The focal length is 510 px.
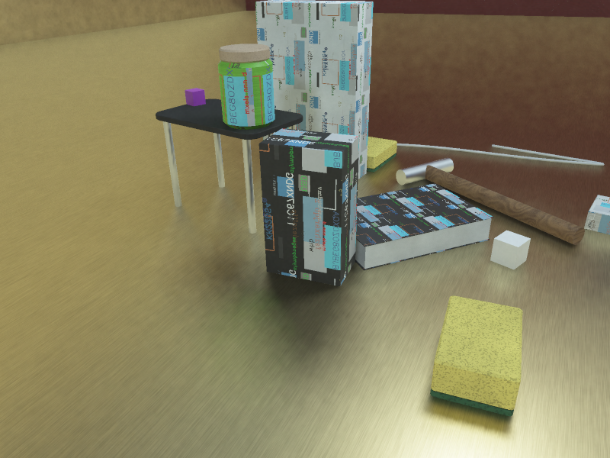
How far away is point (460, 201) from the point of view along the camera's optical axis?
0.727 m

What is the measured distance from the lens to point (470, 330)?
0.460 metres

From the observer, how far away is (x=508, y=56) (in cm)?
207.5

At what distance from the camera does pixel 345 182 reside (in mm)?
550

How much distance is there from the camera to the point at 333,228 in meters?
0.567

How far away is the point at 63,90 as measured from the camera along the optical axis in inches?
63.87

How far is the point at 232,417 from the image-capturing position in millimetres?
427

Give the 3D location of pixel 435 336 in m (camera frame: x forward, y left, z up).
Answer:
(0.516, -0.132, -0.108)

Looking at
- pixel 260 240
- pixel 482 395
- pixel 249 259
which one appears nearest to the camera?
pixel 482 395

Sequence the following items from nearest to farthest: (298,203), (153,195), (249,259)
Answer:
1. (298,203)
2. (249,259)
3. (153,195)

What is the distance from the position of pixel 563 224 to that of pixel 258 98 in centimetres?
43.4

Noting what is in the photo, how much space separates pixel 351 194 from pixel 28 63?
2.045 meters

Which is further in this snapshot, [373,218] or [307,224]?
[373,218]

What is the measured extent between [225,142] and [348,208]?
597 mm

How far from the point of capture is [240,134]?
653 millimetres

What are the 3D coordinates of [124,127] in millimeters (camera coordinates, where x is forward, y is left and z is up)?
(1229, 434, 245)

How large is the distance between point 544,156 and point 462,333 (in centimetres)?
66.4

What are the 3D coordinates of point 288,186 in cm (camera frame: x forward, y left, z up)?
(56.6, 1.8, 4.7)

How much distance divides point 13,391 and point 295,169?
341mm

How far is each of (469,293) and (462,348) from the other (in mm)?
155

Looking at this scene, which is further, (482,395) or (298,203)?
(298,203)

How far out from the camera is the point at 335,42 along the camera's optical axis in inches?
31.35
